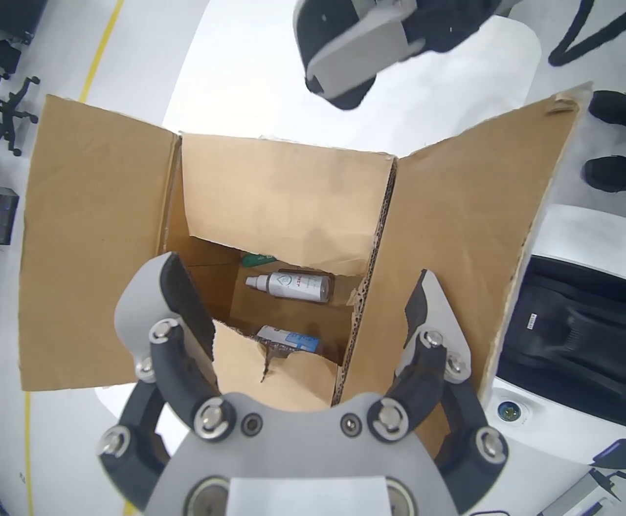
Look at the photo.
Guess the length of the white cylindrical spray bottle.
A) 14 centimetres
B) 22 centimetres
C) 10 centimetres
A) 14 centimetres
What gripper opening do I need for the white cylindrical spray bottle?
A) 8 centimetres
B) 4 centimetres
B) 4 centimetres
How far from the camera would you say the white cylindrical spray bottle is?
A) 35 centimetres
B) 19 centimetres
A) 35 centimetres
